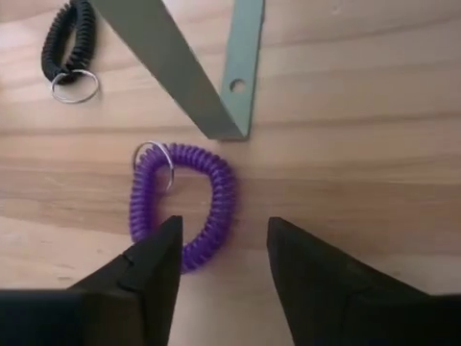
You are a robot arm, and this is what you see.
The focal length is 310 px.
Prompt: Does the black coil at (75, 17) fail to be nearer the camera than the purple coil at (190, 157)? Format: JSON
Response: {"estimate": "yes"}

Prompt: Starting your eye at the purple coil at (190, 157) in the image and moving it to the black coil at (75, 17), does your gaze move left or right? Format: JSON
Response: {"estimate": "left"}

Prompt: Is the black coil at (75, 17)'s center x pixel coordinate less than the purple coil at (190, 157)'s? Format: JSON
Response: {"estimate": "yes"}

